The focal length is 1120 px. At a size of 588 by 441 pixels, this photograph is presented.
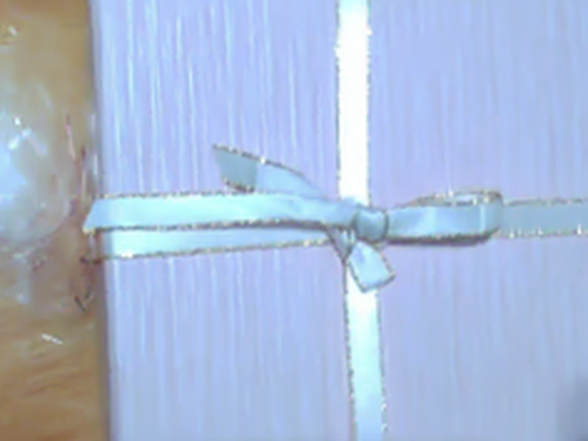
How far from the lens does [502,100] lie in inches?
13.09

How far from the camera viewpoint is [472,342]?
32.4 cm

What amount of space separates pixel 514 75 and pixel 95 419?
15.7 centimetres

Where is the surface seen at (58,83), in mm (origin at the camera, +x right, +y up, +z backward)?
(-72, 42, -342)

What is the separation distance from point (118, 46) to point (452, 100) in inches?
3.74

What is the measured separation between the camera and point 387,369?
0.319 metres

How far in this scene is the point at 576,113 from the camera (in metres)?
0.336

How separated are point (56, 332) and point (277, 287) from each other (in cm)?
7.1

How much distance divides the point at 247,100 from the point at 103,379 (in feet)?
0.309

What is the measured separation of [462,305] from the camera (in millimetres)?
325

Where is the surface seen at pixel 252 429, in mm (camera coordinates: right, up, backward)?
(-11, -58, -311)

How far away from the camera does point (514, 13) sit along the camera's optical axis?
1.102 feet

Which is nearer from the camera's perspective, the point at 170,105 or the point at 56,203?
the point at 170,105

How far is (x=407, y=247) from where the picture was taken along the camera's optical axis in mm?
324

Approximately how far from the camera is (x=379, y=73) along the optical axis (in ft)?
1.073

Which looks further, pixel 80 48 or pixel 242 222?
pixel 80 48

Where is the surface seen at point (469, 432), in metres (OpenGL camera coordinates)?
(0.048, -0.059, -0.321)

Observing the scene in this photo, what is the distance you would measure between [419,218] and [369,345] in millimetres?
38

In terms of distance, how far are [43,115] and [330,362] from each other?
0.115 meters

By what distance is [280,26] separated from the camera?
1.060ft
